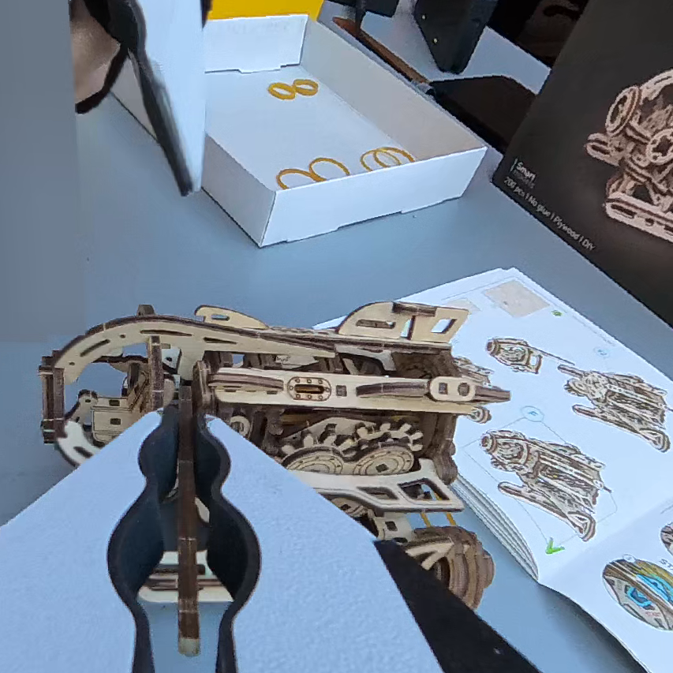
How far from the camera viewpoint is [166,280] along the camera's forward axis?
0.32 meters

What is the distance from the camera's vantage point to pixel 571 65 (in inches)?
17.59

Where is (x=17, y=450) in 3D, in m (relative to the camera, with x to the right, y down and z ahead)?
(-0.121, 0.043, 0.220)

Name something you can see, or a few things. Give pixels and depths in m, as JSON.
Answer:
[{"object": "white tray", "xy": [323, 142], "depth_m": 0.472}]

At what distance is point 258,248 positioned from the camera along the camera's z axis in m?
0.36

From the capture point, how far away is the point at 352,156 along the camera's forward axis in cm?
46.9

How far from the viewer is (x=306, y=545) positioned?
3.60 inches

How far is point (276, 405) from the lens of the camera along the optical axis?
0.19 meters

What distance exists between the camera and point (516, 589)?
0.830 feet

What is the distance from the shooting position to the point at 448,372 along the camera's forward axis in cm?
21.4

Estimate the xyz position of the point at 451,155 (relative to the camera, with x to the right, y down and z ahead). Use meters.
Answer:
(0.060, -0.098, 0.431)
